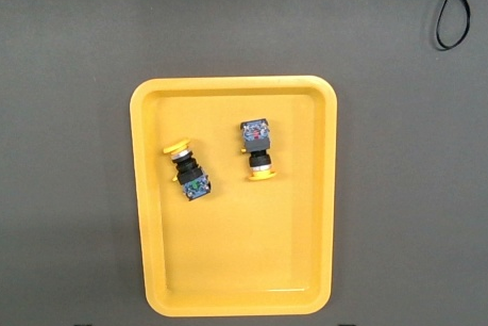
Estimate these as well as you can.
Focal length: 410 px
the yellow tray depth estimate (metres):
0.603
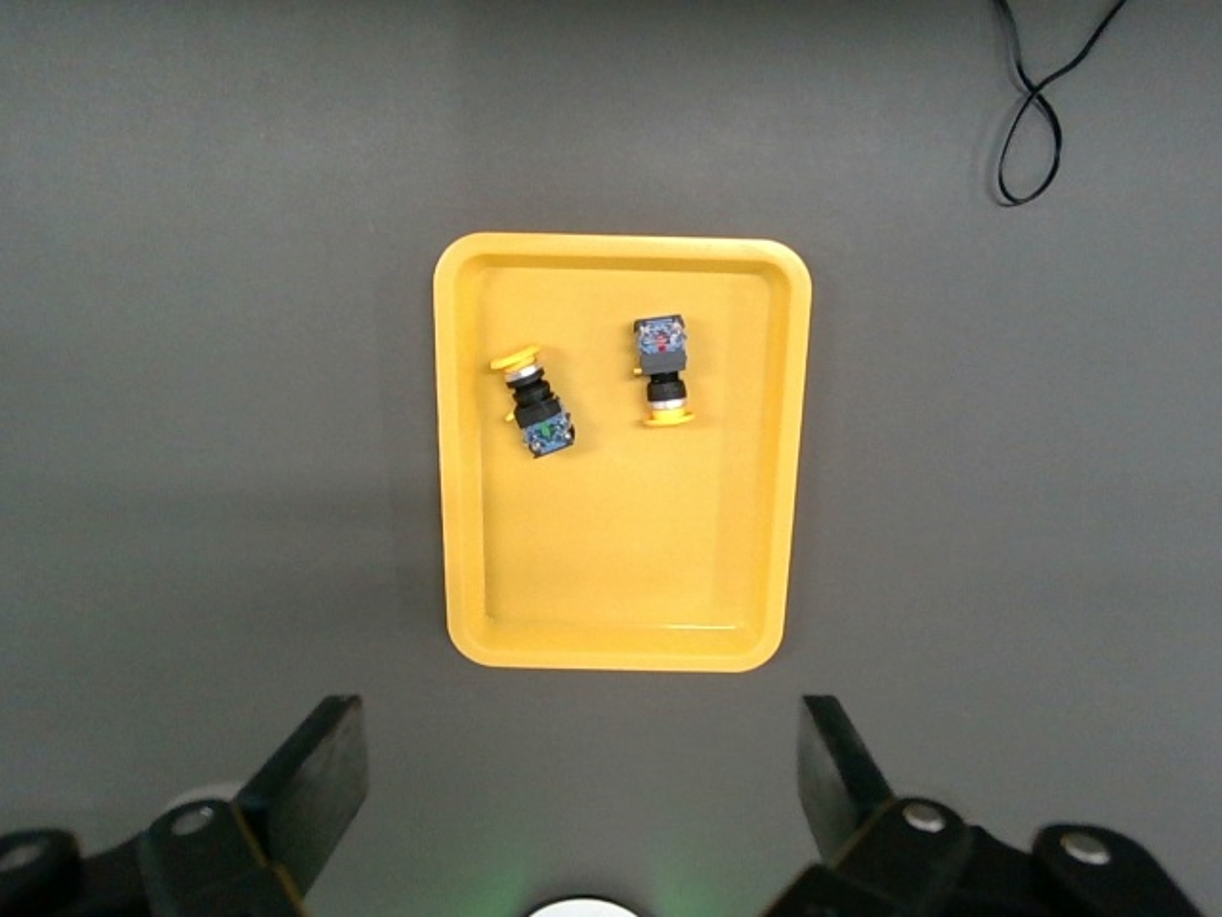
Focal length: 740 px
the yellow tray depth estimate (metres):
0.595
